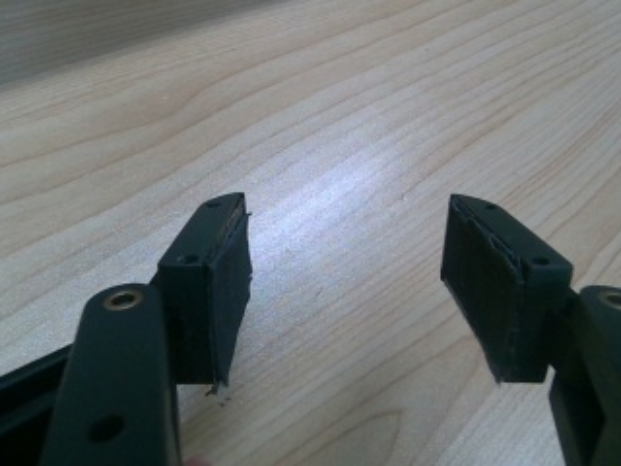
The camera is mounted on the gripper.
> Distance of the spot at (453,78) from the lens (centimetres)?
19.1 cm, roughly.
> Is the distance from the camera to the spot at (408,74) greater than the distance to the spot at (59,57)? Write 1 for yes and 0 for no.
1
> Which lies at a shorter distance from the camera: the spot at (162,315) or the spot at (18,245)?
Should be the spot at (162,315).
> I'd like the distance from the camera to the spot at (127,51). (Unit: centimetres)
The depth is 15.5 cm.
